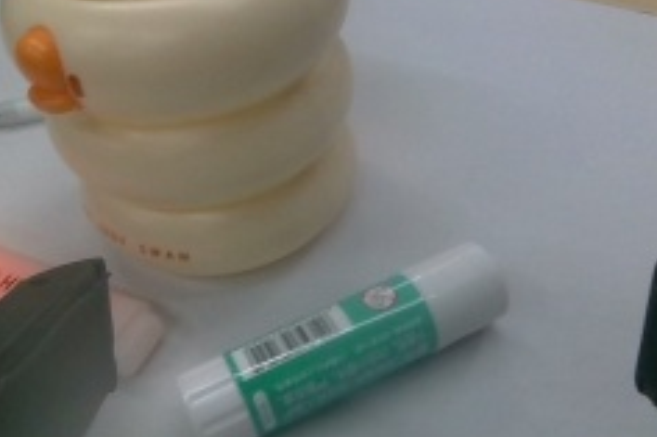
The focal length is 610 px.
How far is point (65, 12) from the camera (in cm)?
14.7
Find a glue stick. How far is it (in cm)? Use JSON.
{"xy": [343, 340], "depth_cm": 16.2}
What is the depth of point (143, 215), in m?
0.190
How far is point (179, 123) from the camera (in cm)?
16.3
